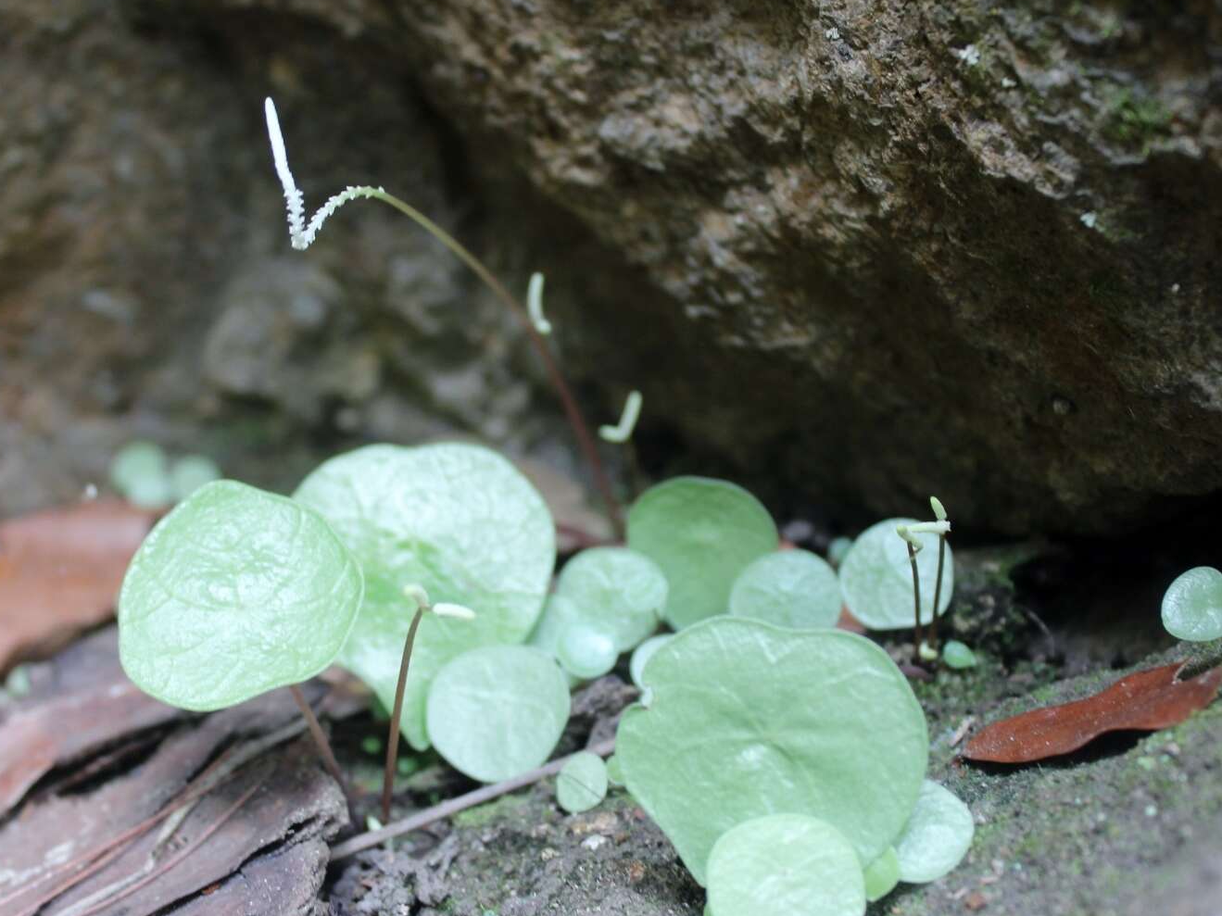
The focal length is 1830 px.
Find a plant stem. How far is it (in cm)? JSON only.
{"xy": [540, 349], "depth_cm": 19.9}
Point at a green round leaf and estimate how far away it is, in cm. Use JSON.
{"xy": [772, 734], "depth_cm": 15.9}
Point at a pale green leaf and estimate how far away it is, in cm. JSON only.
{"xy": [435, 549], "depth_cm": 19.0}
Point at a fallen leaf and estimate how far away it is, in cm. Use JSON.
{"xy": [1177, 683], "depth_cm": 15.9}
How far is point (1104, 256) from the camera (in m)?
0.157
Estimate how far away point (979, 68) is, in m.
0.157
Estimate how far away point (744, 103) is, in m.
0.180
